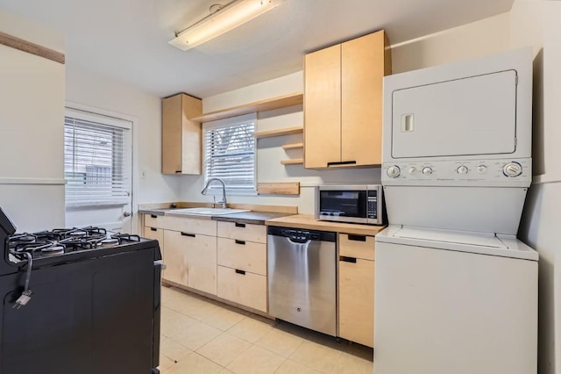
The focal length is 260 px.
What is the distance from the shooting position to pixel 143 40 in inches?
86.0

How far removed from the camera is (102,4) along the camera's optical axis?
1759 mm

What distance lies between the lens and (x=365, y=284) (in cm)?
178

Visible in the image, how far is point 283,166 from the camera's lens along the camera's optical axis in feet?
9.43

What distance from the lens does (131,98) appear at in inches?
126

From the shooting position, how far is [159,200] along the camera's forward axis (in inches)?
139

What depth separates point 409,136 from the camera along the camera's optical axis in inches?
60.4

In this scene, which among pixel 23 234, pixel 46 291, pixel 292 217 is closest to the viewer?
pixel 46 291

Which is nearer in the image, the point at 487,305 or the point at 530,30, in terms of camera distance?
the point at 487,305

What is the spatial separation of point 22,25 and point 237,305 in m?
2.76

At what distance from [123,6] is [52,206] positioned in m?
1.55

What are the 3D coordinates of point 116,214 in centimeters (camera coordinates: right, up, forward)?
(-191, -32, 307)

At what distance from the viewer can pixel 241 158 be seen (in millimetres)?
3217

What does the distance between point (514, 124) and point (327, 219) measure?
4.16 ft

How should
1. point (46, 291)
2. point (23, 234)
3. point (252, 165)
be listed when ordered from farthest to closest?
point (252, 165) > point (23, 234) > point (46, 291)

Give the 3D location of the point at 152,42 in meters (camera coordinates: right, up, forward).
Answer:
(-1.07, 1.21, 2.21)

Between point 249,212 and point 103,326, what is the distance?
187 cm

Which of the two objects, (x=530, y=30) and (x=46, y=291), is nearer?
(x=46, y=291)

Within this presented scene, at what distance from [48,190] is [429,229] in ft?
8.78

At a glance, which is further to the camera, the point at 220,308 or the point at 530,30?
the point at 220,308

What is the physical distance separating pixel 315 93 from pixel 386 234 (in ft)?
4.65

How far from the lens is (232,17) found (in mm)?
1775

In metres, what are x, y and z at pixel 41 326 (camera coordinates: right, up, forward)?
(-0.80, -0.47, 0.89)
